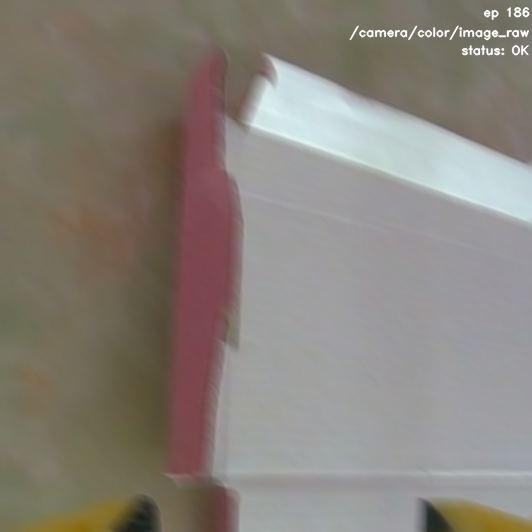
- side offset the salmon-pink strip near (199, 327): Left by 25 millimetres.
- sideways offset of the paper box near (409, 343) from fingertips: Right by 50 millimetres.
